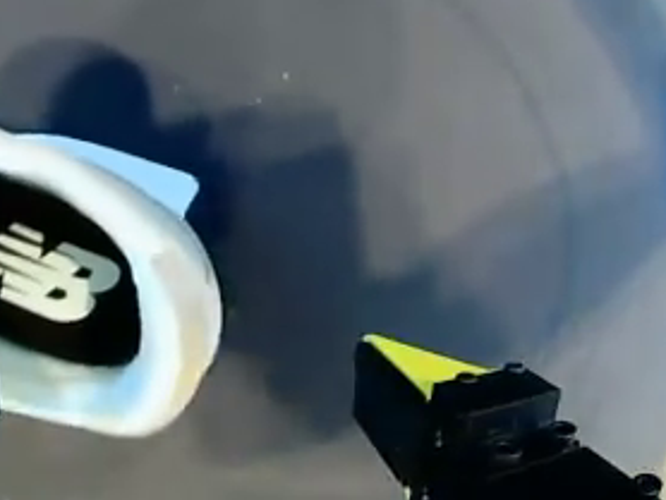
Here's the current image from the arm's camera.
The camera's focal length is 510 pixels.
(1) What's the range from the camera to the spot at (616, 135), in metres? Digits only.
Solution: 0.335
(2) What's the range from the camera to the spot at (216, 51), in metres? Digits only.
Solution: 0.210
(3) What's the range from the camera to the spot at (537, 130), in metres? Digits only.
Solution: 0.297
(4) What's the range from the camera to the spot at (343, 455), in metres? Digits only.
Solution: 0.286
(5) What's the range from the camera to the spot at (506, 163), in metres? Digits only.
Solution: 0.290
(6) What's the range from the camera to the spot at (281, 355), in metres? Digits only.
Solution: 0.254
